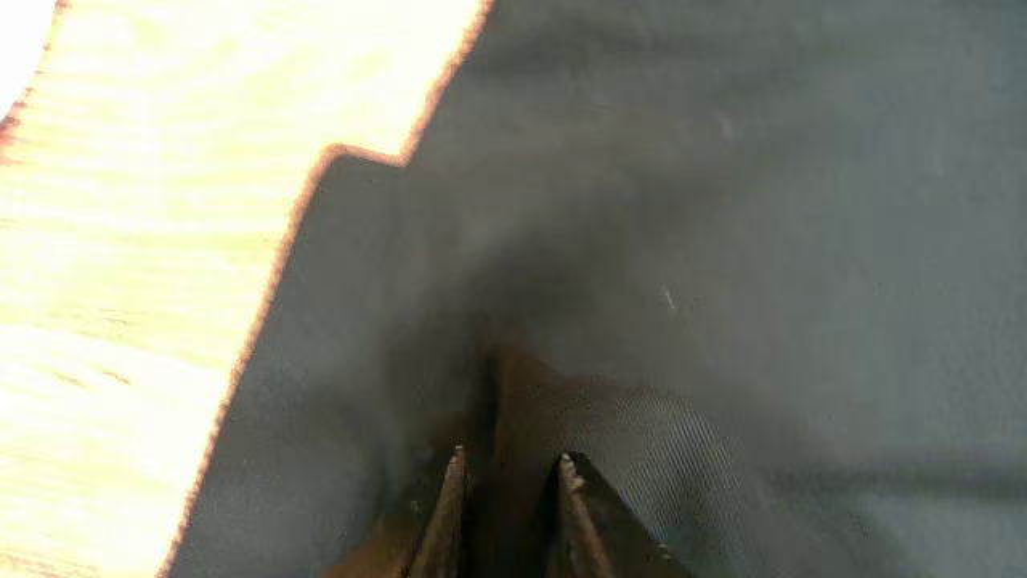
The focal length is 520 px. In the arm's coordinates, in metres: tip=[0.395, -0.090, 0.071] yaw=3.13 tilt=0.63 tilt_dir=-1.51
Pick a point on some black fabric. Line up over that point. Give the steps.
Black fabric: pixel (703, 201)
Spot straight below the gripper: (521, 435)
Gap right in the picture ≈ 0.061 m
Gap up in the picture ≈ 0.078 m
Picture right, in the arm's axes = (cos(yaw), sin(yaw)) = (cos(3.13), sin(3.13)) = (-1.000, 0.012)
Picture up, in the arm's axes = (-sin(yaw), cos(yaw)) = (-0.012, -1.000)
Move = gap right × picture right + gap up × picture up = 0.061 × (-1.000, 0.012) + 0.078 × (-0.012, -1.000) = (-0.062, -0.077) m
Target = tip + move = (0.395, -0.090) + (-0.062, -0.077) = (0.333, -0.167) m
Length of the move = √((-0.062)² + (-0.077)²) = 0.099 m
Lined up already (within 0.02 m)? 0.099 ≥ 0.02, so no
